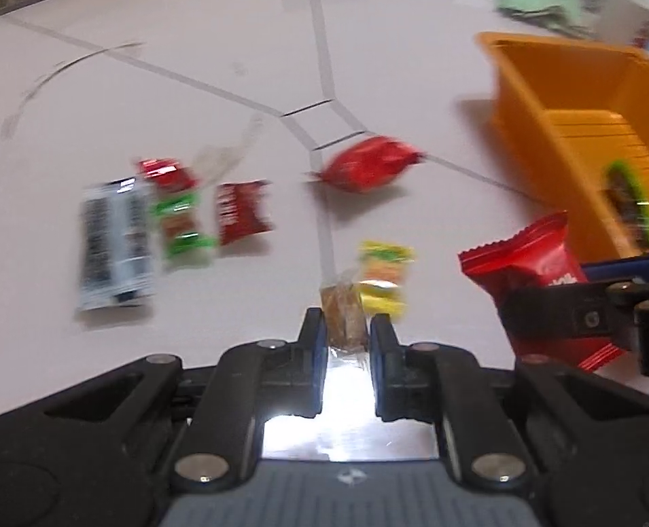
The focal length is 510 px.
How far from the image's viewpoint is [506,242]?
180 mm

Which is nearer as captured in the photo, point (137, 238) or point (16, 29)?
point (137, 238)

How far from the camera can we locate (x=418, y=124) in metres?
0.40

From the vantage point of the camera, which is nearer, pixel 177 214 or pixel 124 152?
pixel 177 214

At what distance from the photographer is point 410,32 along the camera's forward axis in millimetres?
488

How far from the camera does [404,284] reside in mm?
311

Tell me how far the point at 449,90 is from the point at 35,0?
19.33 inches

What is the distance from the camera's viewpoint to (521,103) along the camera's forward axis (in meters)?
0.35

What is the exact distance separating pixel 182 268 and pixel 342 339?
0.575 feet

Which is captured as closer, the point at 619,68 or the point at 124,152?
the point at 124,152

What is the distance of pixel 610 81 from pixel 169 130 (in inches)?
16.42

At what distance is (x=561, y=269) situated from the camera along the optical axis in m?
0.17

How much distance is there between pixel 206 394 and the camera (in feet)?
0.28

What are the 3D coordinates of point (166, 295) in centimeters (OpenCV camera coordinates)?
(-9.3, 2.0, 28.9)

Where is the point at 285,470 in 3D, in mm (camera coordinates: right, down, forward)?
(-6, 28, 64)

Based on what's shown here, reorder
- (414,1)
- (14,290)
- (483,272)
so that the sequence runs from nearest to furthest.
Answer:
1. (483,272)
2. (14,290)
3. (414,1)

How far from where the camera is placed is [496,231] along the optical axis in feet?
1.12

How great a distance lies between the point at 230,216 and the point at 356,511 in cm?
26.6

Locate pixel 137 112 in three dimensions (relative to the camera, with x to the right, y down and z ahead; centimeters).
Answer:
(-15.2, -11.7, 37.5)

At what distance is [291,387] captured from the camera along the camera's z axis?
0.325 feet

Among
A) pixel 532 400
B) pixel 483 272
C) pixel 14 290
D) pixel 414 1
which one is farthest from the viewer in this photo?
pixel 414 1

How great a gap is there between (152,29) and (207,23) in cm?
5.7

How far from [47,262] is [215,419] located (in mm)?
267
